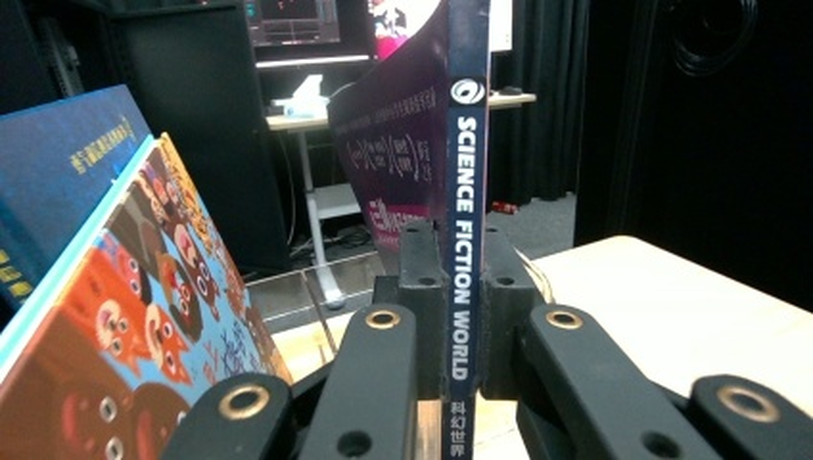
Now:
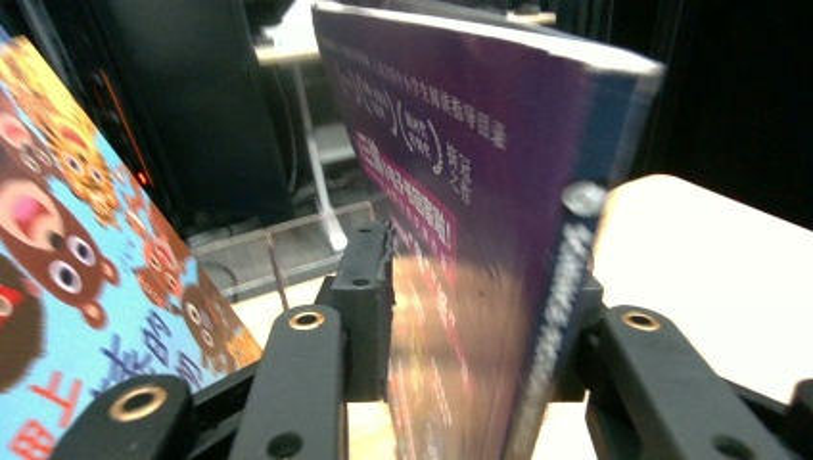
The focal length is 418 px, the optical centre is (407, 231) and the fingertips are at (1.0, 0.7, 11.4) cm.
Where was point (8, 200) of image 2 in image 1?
[178, 235]
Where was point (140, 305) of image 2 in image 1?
[230, 315]
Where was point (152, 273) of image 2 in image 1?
[231, 294]
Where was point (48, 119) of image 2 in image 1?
[181, 186]
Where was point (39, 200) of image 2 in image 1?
[186, 237]
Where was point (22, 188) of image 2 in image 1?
[180, 229]
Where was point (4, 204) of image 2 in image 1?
[177, 237]
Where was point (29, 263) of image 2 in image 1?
[190, 274]
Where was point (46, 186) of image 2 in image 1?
[187, 229]
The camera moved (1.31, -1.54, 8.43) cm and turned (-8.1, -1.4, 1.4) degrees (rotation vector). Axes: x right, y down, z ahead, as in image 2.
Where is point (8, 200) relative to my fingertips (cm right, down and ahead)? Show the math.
Match in image 1: (178, 235)
Lens distortion: small
With the camera's turn undone = (178, 235) rotated by (8.1, 1.4, -1.4) degrees = (189, 181)
Parallax in x = 189 - 8 = 181 px
Pixels from centre = 189 - 407 = -218 px
Depth = (focal length * move right - pixels from centre * move ahead) / parallax = (418 * 1.31 - (-218) * 8.43) / 181 = (547.58 - (-1837.74)) / 181 = 2385.32 / 181 = 13.2 cm
Right of the camera = (x - centre x) * depth / focal length = (8 - 407) * 13.2 / 418 = -12.6 cm
Down from the camera = (y - centre y) * depth / focal length = (200 - 231) * 13.2 / 418 = -1.0 cm
From the fingertips = (right, down, depth) - fingertips = (-12.6, -1.0, 13.2) - (1.0, 0.7, 11.4) = (-13.6, -1.7, 1.8) cm
Is that point where the fingertips would close? no
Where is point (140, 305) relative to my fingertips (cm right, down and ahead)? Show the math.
Match in image 1: (230, 315)
Lens distortion: small
With the camera's turn undone = (230, 315) rotated by (8.1, 1.4, -1.4) degrees = (246, 258)
Parallax in x = 246 - 140 = 106 px
Pixels from centre = 246 - 407 = -161 px
Depth = (focal length * move right - pixels from centre * move ahead) / parallax = (418 * 1.31 - (-161) * 8.43) / 106 = (547.58 - (-1357.23)) / 106 = 1904.81 / 106 = 18.0 cm
Right of the camera = (x - centre x) * depth / focal length = (140 - 407) * 18.0 / 418 = -11.5 cm
Down from the camera = (y - centre y) * depth / focal length = (305 - 231) * 18.0 / 418 = 3.2 cm
From the fingertips = (right, down, depth) - fingertips = (-11.5, 3.2, 18.0) - (1.0, 0.7, 11.4) = (-12.5, 2.5, 6.6) cm
Is that point where the fingertips would close? no
